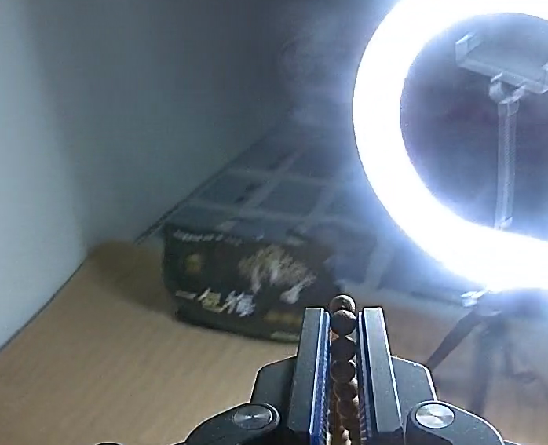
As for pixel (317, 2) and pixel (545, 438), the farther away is pixel (317, 2).
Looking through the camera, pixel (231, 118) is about 115.3 cm away.
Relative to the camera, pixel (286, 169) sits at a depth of 108.1 cm.
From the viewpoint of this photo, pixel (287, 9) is 126.5 cm away.
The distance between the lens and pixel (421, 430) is 7.3 cm.
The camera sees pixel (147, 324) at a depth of 67.7 cm.
